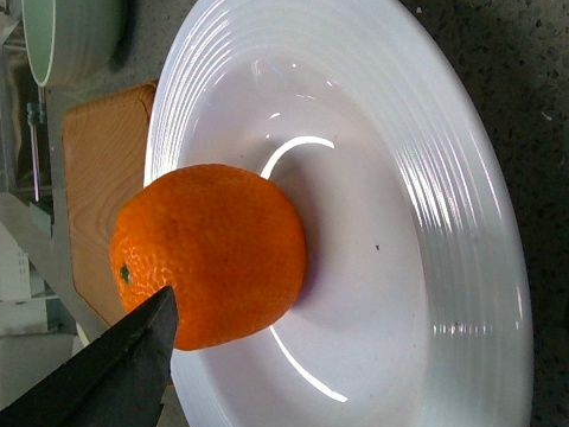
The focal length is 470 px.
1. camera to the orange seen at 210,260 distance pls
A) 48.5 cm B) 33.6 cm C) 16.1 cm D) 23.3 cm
C
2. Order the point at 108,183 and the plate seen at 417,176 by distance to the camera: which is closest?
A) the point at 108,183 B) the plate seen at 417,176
B
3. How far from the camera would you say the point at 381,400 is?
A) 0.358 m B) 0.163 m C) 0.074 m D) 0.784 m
B
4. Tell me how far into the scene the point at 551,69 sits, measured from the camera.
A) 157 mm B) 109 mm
B
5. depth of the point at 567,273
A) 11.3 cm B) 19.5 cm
A
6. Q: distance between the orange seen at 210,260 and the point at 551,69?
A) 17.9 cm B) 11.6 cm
B
